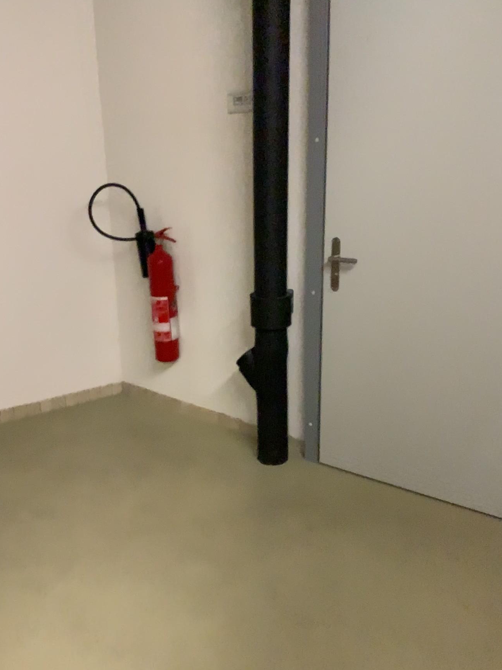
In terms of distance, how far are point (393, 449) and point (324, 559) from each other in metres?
0.66

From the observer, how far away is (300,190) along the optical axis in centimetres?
278

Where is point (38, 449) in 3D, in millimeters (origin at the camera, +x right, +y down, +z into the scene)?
(-1089, 586, 3196)

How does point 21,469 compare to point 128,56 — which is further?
point 128,56

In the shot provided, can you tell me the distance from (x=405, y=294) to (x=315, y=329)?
0.53 metres

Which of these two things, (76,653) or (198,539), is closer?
(76,653)

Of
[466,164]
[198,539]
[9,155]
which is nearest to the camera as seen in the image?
[466,164]

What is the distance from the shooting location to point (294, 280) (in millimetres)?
2907

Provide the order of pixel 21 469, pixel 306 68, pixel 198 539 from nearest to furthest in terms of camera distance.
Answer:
pixel 198 539 → pixel 306 68 → pixel 21 469

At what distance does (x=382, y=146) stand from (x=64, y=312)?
208 centimetres

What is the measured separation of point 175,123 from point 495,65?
1599 mm

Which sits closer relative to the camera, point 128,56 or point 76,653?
point 76,653

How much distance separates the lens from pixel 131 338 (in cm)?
380

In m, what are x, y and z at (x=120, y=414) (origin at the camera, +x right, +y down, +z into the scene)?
(-0.75, 0.46, 3.59)

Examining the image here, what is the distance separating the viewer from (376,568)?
7.42ft

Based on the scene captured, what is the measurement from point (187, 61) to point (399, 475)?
219 cm

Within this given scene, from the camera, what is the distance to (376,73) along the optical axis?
7.85 feet

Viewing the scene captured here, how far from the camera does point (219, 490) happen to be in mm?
2803

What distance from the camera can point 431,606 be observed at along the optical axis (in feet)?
6.81

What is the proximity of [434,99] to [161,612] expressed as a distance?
6.68ft

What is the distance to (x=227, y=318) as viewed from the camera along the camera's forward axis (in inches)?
128

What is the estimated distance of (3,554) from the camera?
237cm

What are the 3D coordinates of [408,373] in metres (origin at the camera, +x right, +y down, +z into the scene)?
(0.66, 0.16, 2.63)
